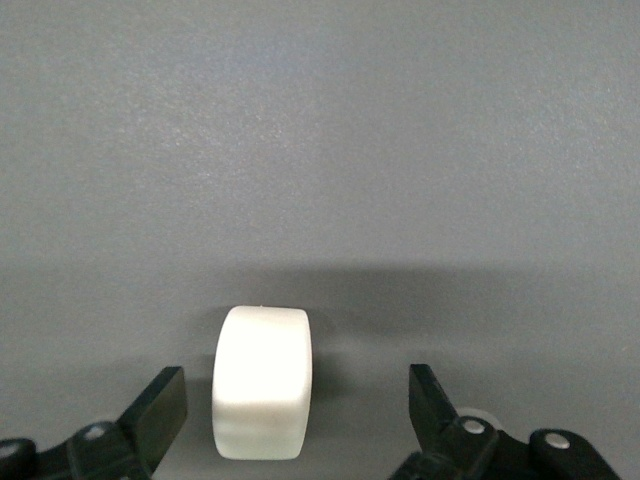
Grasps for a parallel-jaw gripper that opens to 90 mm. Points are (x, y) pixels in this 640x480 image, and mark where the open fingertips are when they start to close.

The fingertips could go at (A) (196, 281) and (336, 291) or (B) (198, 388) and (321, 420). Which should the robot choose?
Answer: B

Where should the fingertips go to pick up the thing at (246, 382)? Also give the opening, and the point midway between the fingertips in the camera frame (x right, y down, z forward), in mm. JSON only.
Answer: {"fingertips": [[196, 375], [333, 376]], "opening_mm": 60, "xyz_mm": [-25, 58, 170]}

